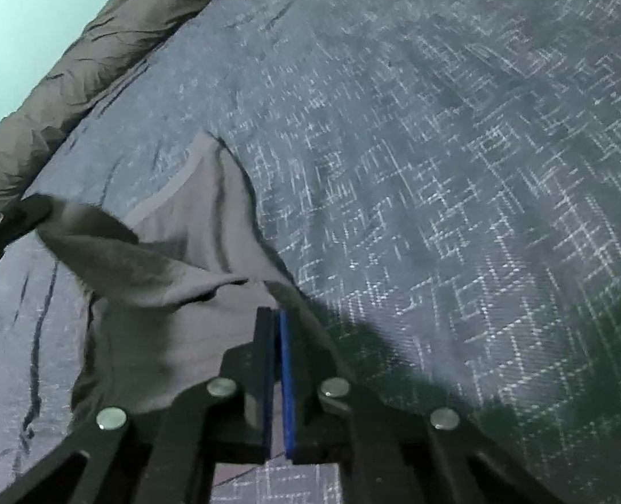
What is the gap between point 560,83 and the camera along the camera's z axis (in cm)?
12.4

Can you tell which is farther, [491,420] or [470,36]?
[470,36]

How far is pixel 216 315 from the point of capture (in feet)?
0.59

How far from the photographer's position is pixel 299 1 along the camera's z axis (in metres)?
0.36

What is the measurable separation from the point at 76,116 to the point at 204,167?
787mm

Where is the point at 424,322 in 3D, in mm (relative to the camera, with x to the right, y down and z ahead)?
(43, 27, 127)

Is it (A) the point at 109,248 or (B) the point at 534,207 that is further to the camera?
(A) the point at 109,248

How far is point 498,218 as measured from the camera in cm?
12.5

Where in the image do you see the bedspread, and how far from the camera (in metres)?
[477,158], 0.142 metres

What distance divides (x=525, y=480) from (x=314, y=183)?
0.18 m

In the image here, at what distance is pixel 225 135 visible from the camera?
0.932 feet

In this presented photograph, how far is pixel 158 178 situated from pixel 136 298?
0.17m

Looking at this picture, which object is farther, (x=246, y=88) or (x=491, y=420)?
(x=246, y=88)

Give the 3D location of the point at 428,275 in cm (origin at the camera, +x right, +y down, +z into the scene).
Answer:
(4.7, 1.0, 13.5)

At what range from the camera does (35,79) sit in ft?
2.81

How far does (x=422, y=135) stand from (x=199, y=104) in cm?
28.7

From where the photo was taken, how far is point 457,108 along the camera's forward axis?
6.29 inches

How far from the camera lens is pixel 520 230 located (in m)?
0.12
